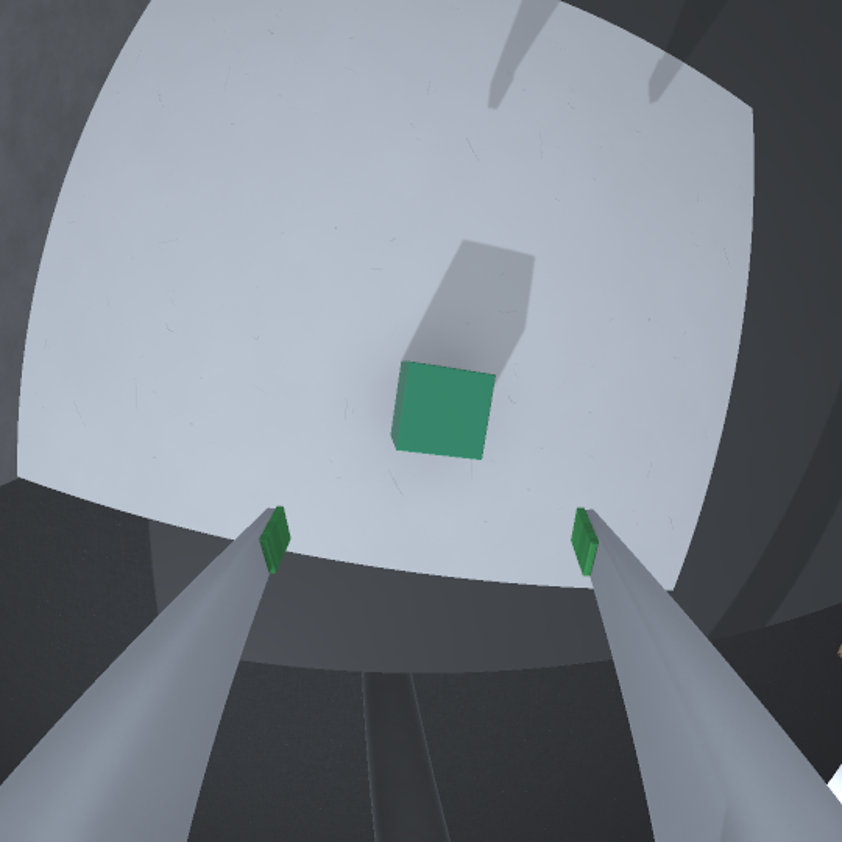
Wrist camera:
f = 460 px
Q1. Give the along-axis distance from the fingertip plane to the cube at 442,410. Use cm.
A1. The cube at 442,410: 8.4 centimetres.

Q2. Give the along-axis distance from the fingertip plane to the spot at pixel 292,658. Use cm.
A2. The spot at pixel 292,658: 6.2 centimetres.

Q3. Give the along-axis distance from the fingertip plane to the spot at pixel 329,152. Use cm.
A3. The spot at pixel 329,152: 14.7 centimetres.

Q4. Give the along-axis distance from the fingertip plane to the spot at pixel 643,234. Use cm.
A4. The spot at pixel 643,234: 17.2 centimetres.

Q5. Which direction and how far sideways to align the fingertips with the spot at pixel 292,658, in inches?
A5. About 3.4 inches left.

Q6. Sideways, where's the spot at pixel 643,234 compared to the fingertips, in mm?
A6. Roughly 123 millimetres right for the spot at pixel 643,234.

